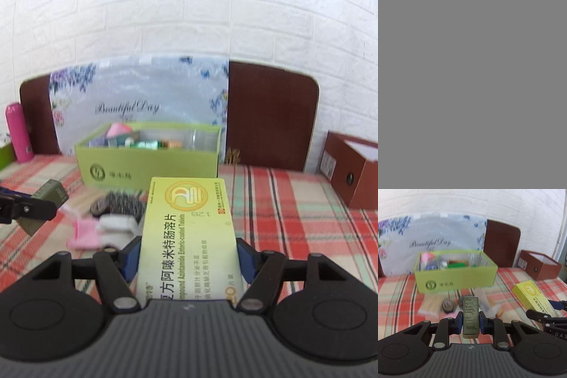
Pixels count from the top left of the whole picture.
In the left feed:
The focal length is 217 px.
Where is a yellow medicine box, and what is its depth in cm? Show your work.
Location: (187, 220)
Edge pixels: (142, 240), (235, 240)
Span in pixels = 235 - 142 = 93 px
Actual span: about 5.9 cm
Depth = focal length * actual span / span in pixels = 217 * 5.9 / 93 = 13.8 cm
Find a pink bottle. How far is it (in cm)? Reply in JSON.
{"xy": [18, 134], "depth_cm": 50.5}
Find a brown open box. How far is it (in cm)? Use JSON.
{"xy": [373, 180], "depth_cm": 30.5}
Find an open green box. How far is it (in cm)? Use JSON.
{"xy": [152, 166], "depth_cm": 37.2}
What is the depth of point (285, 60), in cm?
39.1
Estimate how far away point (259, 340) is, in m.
0.041
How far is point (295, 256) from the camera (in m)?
0.277
